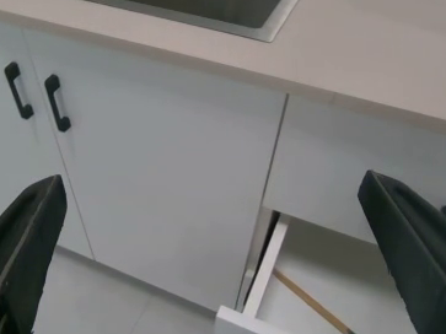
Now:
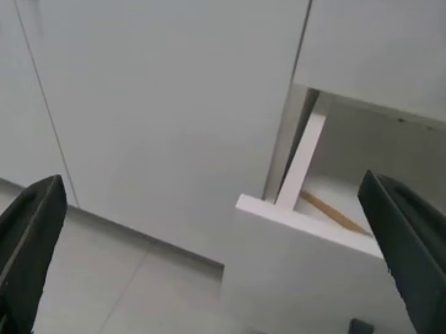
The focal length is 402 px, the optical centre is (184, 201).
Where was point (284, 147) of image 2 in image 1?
[257, 246]
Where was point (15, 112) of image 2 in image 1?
hidden
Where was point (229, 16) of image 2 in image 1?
[215, 169]
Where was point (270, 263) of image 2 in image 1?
out of view
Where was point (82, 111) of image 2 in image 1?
[102, 202]
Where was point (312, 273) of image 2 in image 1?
out of view
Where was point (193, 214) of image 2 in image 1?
[189, 277]
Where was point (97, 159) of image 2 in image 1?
[112, 233]
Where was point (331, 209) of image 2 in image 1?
[294, 285]
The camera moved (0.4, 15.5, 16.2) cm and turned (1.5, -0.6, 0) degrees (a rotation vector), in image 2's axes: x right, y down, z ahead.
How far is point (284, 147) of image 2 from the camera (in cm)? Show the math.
Match in image 1: (257, 246)
Lens distortion: small
Corrected for the turn = (257, 246) rotated by (-1.5, 0.6, 0) degrees = (262, 257)
Disparity in y = 257 − 147 = 110 px
Pixels from centre = 257 − 201 = 56 px
Depth = (focal length × move down − pixels from centre × move ahead) / disparity = (402 × 15.5 − 56 × 16.2) / 110 = (6231 − 907.2) / 110 = 5323.8 / 110 = 48.4 cm
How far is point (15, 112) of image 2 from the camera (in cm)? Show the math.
Match in image 1: hidden, so can't triangulate
Depth by eye ≈ 66.1 cm
